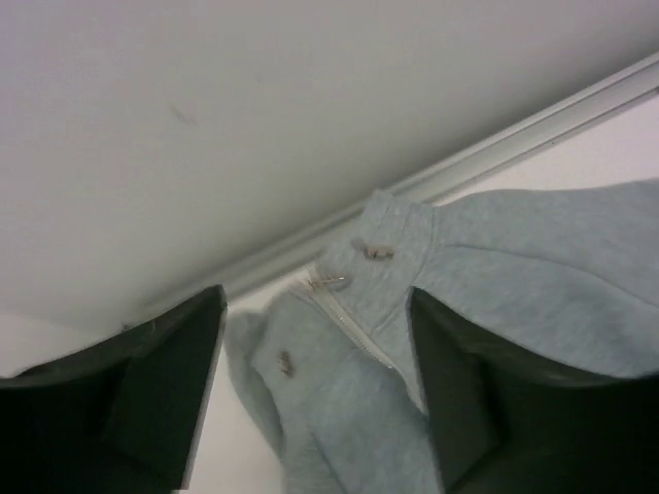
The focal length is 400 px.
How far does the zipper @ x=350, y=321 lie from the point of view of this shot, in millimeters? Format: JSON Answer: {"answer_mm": 426}
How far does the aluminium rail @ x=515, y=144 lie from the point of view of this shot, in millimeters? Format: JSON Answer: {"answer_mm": 460}
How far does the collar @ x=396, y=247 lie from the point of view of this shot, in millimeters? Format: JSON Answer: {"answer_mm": 460}
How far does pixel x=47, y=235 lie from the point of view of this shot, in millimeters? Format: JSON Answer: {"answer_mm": 404}
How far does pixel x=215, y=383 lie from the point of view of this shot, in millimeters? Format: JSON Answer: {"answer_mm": 478}
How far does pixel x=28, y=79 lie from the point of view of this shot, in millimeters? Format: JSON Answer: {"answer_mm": 279}
